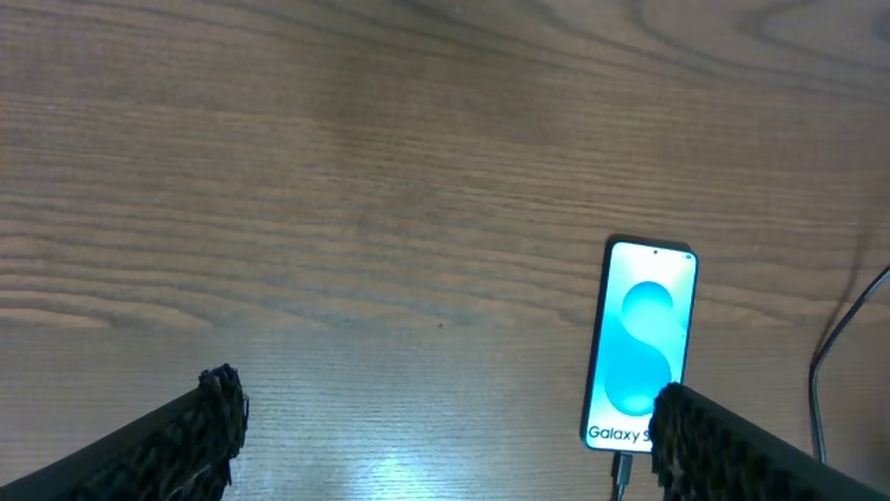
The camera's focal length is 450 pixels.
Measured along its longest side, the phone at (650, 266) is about 16.2 cm.
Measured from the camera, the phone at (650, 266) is 34.2 cm away.
